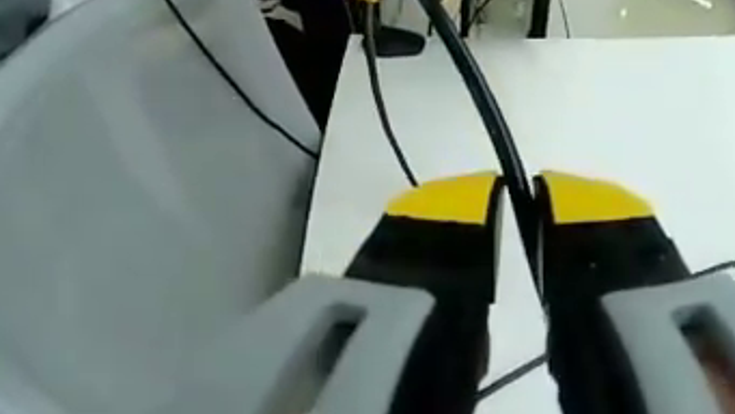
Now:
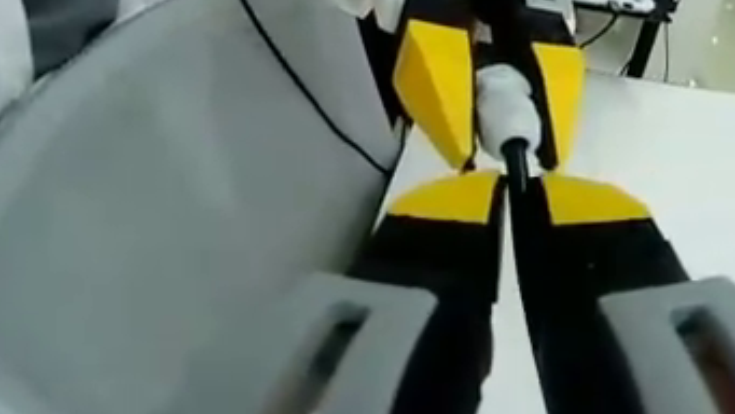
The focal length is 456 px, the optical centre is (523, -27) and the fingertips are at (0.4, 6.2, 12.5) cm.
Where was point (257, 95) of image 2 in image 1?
[183, 80]
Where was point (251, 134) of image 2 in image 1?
[182, 118]
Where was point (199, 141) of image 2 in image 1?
[137, 125]
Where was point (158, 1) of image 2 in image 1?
out of view
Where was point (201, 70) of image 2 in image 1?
[132, 57]
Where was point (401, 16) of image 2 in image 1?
out of view
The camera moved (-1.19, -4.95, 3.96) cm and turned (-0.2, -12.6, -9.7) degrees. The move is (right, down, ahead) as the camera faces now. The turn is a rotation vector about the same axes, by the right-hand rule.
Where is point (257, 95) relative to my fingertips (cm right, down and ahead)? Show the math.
Match in image 1: (183, 80)
Lens distortion: too large to triangulate
Estimated depth ≈ 29.5 cm
Right of the camera ≈ -20.2 cm
Down from the camera ≈ 9.3 cm
Offset = (right, down, depth) - fingertips = (-20.2, 9.3, 29.5) - (0.4, 6.2, 12.5) = (-20.6, 3.1, 17.0) cm
Between the fingers? no
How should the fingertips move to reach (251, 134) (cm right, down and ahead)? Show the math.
Match in image 1: (182, 118)
Lens distortion: too large to triangulate
Estimated depth ≈ 27.9 cm
Right of the camera ≈ -20.2 cm
Down from the camera ≈ 12.0 cm
Offset = (right, down, depth) - fingertips = (-20.2, 12.0, 27.9) - (0.4, 6.2, 12.5) = (-20.6, 5.8, 15.4) cm
Between the fingers? no
